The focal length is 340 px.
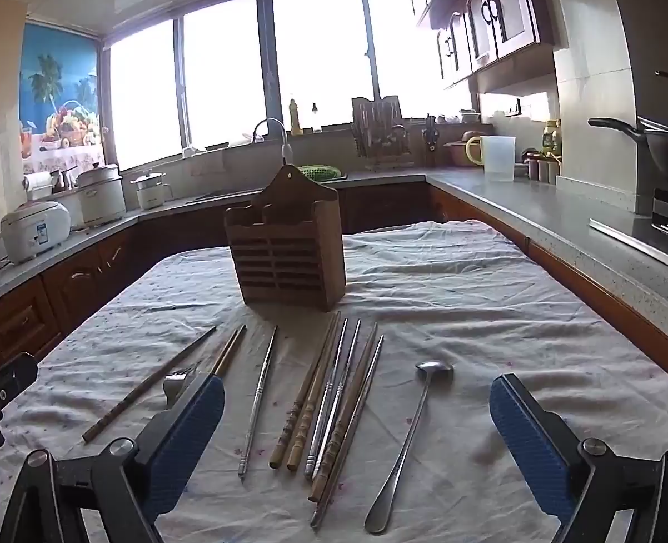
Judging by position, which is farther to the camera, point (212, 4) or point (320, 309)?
point (212, 4)

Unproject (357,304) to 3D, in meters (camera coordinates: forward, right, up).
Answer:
(0.412, 0.028, -0.040)

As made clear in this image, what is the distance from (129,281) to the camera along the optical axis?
135.4cm

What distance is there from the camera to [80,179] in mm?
1285

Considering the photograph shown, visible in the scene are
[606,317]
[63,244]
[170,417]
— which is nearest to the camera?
[170,417]

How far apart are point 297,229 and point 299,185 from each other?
78mm

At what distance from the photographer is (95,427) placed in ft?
0.733

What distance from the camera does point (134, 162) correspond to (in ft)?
6.556

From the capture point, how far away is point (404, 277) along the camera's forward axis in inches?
18.52

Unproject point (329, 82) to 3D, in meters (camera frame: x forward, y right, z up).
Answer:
(1.809, -0.038, 1.118)

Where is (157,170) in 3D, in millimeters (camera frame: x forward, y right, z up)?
(1925, -1139, 645)

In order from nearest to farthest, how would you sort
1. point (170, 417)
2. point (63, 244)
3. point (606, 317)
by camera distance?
point (170, 417) < point (606, 317) < point (63, 244)

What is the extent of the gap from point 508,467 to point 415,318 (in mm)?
208

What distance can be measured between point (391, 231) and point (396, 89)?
1.533 metres

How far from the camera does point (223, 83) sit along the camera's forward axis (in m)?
1.827

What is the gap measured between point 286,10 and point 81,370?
2181 mm

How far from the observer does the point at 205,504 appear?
6.66 inches

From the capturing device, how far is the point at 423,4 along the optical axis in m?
1.293

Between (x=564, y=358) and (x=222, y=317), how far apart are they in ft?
1.290

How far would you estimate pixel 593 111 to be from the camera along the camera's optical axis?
0.571m

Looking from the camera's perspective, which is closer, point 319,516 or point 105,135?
point 319,516

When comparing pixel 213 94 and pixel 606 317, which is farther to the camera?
pixel 213 94

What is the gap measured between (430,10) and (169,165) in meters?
1.726
